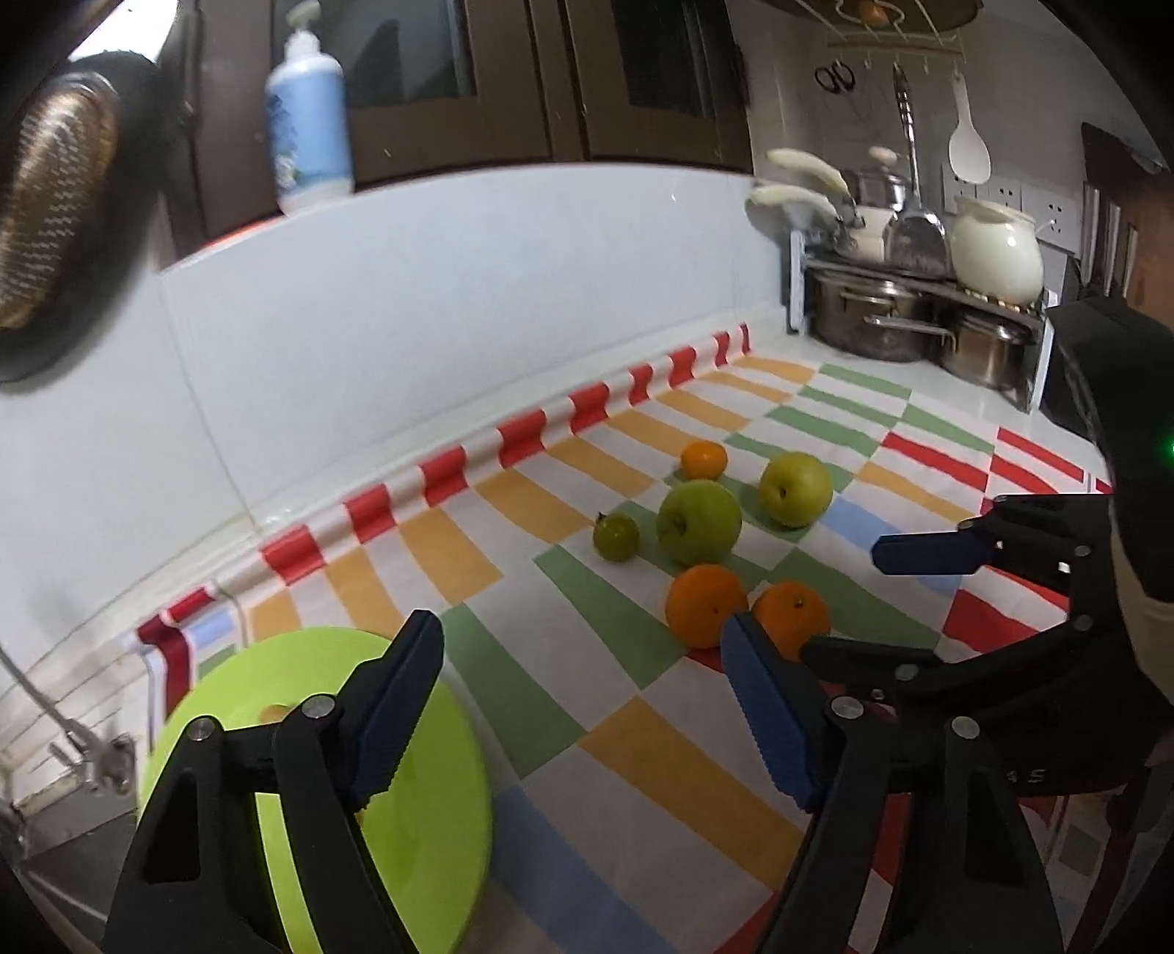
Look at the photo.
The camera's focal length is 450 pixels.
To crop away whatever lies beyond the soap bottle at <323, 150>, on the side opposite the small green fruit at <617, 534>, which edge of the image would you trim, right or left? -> left
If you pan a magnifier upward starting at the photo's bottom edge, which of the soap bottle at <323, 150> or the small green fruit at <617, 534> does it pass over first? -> the small green fruit
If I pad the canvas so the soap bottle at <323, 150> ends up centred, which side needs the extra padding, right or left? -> left
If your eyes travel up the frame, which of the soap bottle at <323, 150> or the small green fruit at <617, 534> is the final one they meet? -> the soap bottle
